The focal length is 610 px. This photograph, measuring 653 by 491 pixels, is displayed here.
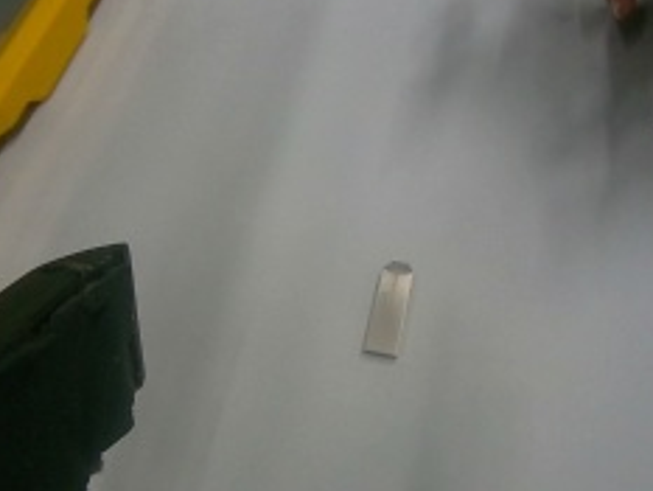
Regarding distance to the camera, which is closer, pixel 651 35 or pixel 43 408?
pixel 43 408

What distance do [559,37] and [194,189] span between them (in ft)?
0.62

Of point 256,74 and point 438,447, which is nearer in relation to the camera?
point 438,447

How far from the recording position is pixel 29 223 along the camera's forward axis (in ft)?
0.88

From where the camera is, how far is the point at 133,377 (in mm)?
89

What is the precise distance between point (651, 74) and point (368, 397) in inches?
7.89

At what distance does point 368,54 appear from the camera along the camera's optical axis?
299 mm

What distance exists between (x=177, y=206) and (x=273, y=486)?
123 millimetres

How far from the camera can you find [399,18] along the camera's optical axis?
30.9 cm

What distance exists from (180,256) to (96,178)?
0.197 feet

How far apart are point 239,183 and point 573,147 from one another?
5.74 inches

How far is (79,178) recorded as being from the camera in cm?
27.9

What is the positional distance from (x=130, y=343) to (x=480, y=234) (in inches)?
7.07

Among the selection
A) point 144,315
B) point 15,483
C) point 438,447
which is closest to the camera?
point 15,483

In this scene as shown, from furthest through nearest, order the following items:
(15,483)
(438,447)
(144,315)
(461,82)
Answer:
(461,82) → (144,315) → (438,447) → (15,483)

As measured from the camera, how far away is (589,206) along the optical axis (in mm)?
241

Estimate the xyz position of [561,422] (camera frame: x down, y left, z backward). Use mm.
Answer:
(60, -80, -200)

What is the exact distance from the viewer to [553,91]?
10.79 inches

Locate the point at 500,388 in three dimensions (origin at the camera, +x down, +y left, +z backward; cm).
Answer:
(5.0, -6.1, -20.9)

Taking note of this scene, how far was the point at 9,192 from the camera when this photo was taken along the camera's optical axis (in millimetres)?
279

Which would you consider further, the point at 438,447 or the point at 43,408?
the point at 438,447

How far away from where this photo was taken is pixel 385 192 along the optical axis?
0.26 m

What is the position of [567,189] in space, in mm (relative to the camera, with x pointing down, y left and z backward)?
(-24, -101, -247)
